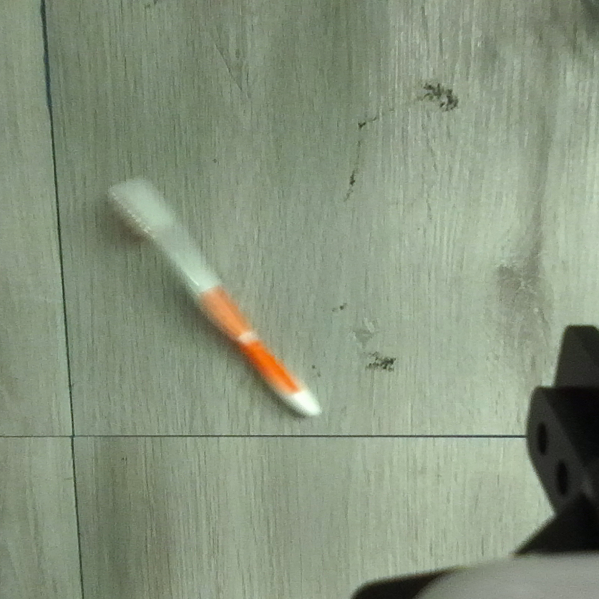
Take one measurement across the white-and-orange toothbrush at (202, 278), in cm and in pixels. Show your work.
Real size: about 16.4 cm
Opposite edges: (122, 182), (316, 415)
Apparent size = sqrt((316 - 122)^2 + (415 - 182)^2) = 303 px
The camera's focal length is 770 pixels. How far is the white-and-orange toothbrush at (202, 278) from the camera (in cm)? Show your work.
Distance from the camera = focal length * real size / apparent size = 770 * 16.4 / 303 = 41.7 cm
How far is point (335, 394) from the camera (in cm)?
41.7
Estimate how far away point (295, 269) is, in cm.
41.0
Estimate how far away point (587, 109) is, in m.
0.380
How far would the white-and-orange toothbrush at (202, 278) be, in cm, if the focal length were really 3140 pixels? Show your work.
Distance from the camera = focal length * real size / apparent size = 3140 * 16.4 / 303 = 170.0 cm
